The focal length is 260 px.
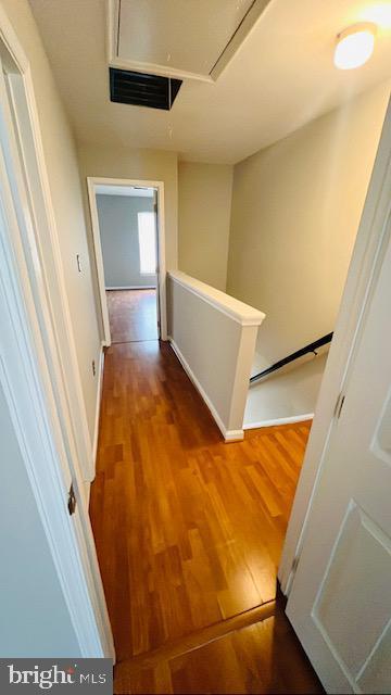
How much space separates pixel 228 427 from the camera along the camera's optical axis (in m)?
1.97

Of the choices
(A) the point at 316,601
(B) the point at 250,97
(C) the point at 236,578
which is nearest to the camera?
(A) the point at 316,601

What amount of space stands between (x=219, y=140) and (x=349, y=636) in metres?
3.57

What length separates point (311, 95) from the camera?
1.78 metres

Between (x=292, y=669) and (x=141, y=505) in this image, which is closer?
(x=292, y=669)

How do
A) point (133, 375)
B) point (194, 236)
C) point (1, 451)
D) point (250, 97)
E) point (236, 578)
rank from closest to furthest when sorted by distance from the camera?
point (1, 451) → point (236, 578) → point (250, 97) → point (133, 375) → point (194, 236)

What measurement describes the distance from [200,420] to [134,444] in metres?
0.58

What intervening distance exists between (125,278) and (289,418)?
5823mm

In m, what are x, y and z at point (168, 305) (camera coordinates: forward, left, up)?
(3.65, 0.38, 0.59)

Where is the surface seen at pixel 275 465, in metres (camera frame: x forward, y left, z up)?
(1.79, -0.55, -0.82)

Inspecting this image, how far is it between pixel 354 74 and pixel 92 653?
2.99 metres

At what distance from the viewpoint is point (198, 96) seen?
1.80 meters

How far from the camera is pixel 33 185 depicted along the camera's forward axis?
40.5 inches

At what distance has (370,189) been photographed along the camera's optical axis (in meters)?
0.62

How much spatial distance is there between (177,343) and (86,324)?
1.44 metres

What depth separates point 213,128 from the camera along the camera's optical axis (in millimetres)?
2379

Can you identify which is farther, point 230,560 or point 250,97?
point 250,97

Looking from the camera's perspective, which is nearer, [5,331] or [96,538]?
[5,331]

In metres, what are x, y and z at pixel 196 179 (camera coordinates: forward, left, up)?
(3.61, -0.01, 2.35)

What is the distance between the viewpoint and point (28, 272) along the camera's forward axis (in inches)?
20.1

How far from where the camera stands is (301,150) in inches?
92.3

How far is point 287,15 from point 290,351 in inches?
88.5

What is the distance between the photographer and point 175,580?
117cm
